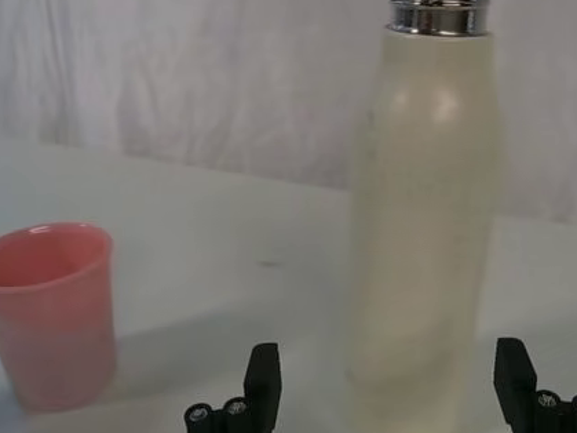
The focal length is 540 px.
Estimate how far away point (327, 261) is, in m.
0.442
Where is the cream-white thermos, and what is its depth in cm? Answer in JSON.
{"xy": [424, 242], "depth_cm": 22.4}
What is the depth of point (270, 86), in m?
0.630
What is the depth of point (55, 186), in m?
0.563
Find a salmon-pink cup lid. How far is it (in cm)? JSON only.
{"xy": [43, 315], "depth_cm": 26.0}
